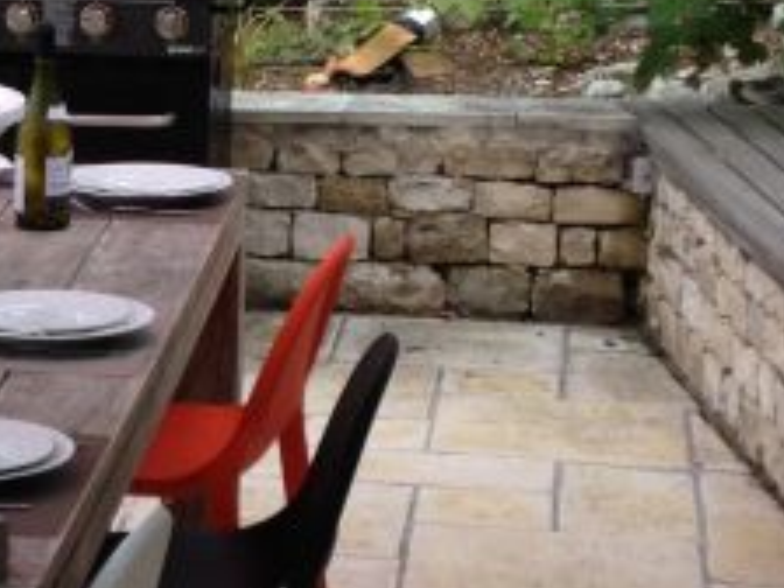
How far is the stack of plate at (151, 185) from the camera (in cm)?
366.0
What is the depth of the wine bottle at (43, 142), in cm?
347.3
